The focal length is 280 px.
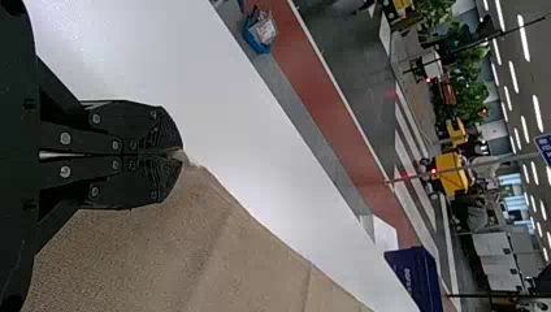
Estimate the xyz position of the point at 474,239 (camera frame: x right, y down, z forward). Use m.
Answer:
(5.415, 2.313, 7.569)

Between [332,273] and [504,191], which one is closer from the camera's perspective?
[332,273]

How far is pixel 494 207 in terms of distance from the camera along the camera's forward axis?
7.19m

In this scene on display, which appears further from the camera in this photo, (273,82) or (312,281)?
(273,82)

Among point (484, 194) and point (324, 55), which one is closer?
point (324, 55)

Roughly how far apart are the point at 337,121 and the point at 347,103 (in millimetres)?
497

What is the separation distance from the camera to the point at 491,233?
289.97 inches

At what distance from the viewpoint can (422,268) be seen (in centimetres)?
214.1

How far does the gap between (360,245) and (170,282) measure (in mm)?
472

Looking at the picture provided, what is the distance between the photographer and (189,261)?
0.29 meters

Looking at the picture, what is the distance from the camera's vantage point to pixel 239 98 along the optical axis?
42.5cm

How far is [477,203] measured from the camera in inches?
289.34

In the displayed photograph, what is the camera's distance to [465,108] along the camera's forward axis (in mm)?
7944

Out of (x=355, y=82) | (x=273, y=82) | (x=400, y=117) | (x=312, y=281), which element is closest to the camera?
(x=312, y=281)

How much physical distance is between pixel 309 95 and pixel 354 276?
2105mm

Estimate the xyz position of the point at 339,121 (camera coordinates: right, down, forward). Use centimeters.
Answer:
(66.8, -34.6, 293.4)

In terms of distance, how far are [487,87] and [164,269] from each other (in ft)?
32.34

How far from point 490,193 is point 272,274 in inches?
348.07

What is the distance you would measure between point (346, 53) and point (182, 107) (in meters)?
3.80

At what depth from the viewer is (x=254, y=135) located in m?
0.43

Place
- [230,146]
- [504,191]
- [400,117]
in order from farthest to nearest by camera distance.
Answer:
[504,191] → [400,117] → [230,146]

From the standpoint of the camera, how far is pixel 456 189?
17.534 ft

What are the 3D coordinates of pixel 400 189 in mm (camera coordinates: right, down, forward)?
(1870, 513, 4190)
